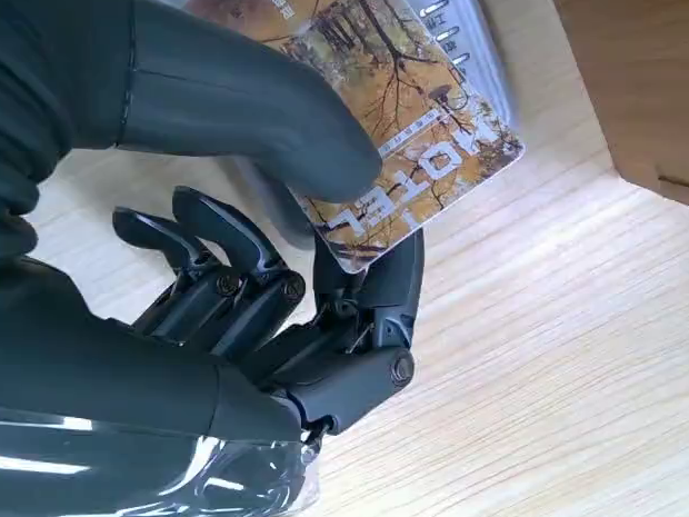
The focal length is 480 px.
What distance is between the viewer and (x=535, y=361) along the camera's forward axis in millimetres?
216

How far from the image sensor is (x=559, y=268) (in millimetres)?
199

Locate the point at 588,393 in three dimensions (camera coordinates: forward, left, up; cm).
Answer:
(22.7, -11.9, -6.6)

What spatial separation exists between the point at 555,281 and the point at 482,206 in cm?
5.0

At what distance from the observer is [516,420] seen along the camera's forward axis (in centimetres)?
22.8

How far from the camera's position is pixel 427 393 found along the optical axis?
215 mm

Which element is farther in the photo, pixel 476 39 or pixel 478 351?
pixel 478 351

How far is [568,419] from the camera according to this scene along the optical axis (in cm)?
23.2

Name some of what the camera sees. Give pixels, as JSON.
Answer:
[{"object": "card", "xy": [401, 137]}]

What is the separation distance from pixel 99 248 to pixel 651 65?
0.193m

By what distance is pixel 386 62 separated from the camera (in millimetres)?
120

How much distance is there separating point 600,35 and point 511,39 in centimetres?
2.9

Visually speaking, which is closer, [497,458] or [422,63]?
[422,63]

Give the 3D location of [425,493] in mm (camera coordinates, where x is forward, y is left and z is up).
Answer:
(239, -41, -119)

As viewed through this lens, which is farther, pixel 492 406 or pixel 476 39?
pixel 492 406

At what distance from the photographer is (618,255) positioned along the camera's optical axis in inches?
7.86

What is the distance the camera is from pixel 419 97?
12.0cm

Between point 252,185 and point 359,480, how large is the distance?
149 millimetres
